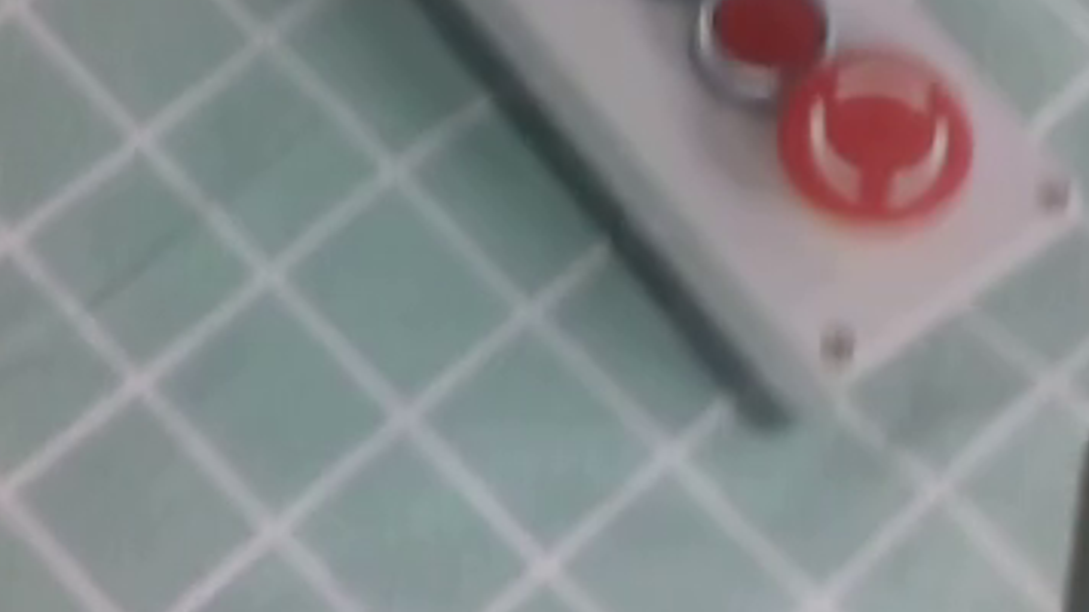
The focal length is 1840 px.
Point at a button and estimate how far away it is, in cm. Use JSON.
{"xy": [876, 142], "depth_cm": 36.2}
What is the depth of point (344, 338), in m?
0.422
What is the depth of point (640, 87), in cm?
38.2
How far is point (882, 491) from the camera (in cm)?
41.7
